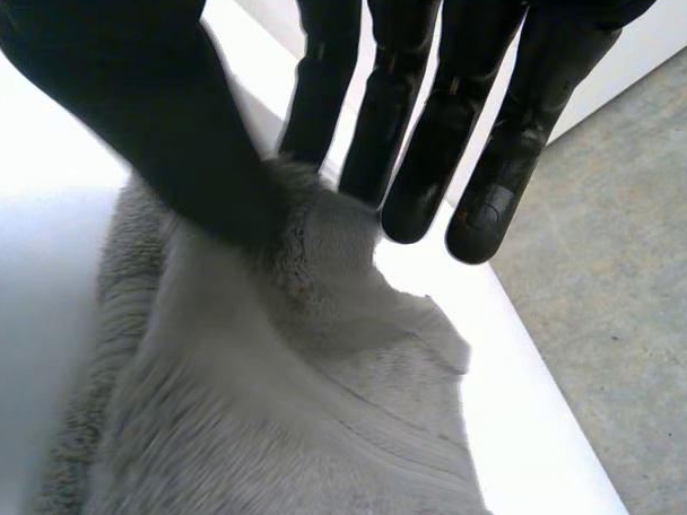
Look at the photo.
Which is further off, the spot at 507,245 or the spot at 576,457?
A: the spot at 576,457
B: the spot at 507,245
Answer: B
Give me the depth of the spot at 659,146.
A: 17 inches
B: 27 inches
Answer: B
Determine whether the spot at 479,138 is positioned farther from the camera than the spot at 631,435.
A: No
B: Yes
Answer: B
What distance is the spot at 549,150 from the camera at?
A: 70 inches
B: 152 inches
C: 15 inches
D: 32 inches
Answer: D
How far back from the lens is the spot at 574,334?
A: 167 inches
B: 26 inches
C: 48 inches
D: 90 inches
Answer: B
How far apart are the spot at 479,138 and the spot at 507,245 in real space, point to point?
A: 15 inches
B: 30 inches
C: 4 inches
D: 8 inches
Answer: D
